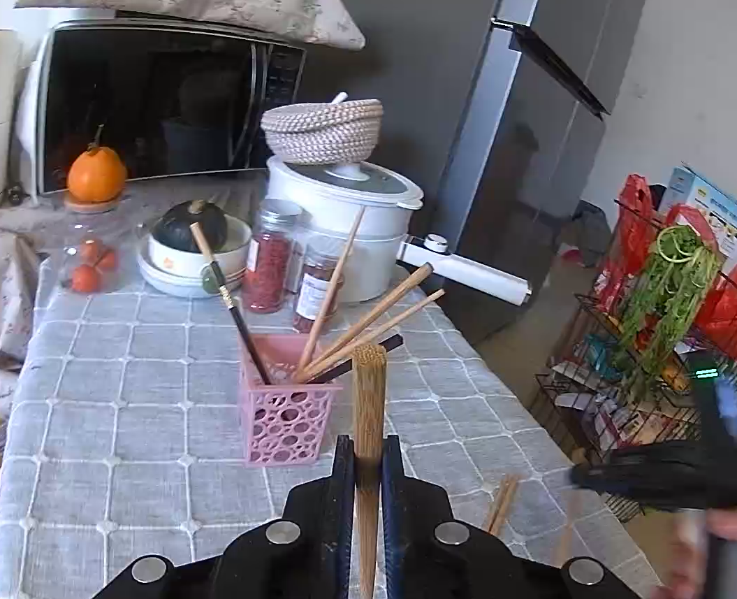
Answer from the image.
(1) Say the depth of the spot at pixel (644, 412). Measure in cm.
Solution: 56.2 cm
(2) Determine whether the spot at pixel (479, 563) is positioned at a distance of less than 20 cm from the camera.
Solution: yes
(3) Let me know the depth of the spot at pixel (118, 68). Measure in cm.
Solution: 47.5 cm
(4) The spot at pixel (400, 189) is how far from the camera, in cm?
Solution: 64.0 cm
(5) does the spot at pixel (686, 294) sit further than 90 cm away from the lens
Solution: no
